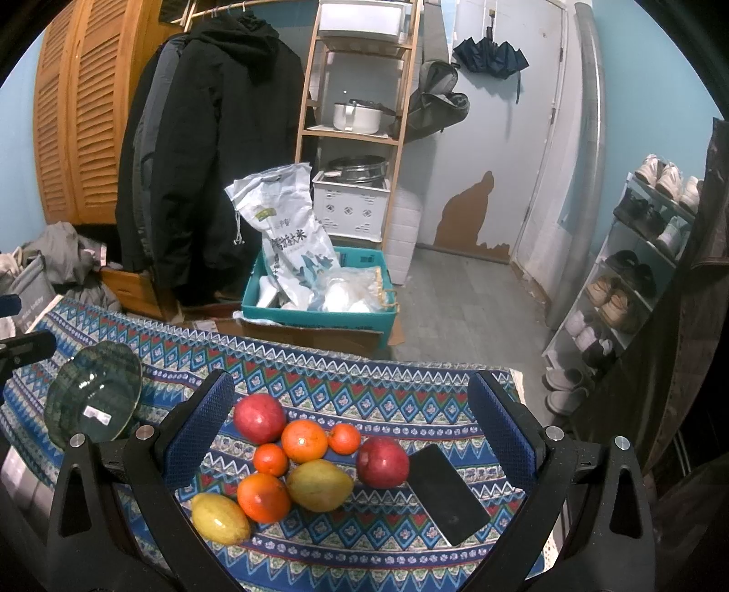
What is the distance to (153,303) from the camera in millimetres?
878

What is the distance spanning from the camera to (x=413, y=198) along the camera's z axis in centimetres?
110.1

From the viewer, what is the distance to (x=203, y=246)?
2.332 ft

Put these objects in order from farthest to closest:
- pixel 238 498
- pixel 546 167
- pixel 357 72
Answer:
pixel 546 167 → pixel 357 72 → pixel 238 498

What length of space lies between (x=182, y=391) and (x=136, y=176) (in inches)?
22.71

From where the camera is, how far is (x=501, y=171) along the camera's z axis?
4.568 feet

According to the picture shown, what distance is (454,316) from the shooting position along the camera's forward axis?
48.56 inches

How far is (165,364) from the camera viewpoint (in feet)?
1.36

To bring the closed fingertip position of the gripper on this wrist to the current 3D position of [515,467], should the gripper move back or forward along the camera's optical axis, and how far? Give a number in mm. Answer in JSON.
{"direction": "back", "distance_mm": 66}

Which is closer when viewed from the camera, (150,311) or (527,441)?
(527,441)

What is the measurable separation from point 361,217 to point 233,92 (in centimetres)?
51.2

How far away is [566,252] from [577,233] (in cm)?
24.7

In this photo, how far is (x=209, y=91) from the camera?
1.589 ft

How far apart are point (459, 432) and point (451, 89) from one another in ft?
2.91

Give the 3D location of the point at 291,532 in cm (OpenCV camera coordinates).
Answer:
(-7.5, 29.3, 24.9)

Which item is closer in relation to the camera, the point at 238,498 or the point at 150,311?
the point at 238,498

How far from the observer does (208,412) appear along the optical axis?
84 millimetres

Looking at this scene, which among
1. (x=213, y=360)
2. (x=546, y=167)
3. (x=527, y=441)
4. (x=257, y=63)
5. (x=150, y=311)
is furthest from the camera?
(x=546, y=167)

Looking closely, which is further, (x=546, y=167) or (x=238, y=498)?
(x=546, y=167)

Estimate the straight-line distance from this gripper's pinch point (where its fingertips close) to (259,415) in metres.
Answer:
0.25

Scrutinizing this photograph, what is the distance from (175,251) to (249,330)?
0.974ft

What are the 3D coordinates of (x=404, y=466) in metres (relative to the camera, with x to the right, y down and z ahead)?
(0.065, 0.214, 0.299)

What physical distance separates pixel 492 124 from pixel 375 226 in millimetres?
1124

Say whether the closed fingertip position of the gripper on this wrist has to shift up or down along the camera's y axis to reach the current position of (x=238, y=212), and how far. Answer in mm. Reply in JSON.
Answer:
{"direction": "up", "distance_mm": 220}

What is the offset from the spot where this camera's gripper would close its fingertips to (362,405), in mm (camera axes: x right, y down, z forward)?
(14, 140, 294)

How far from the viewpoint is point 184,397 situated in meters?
0.36

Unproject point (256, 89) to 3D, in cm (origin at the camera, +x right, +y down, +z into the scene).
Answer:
(-26.5, -56.6, 59.2)
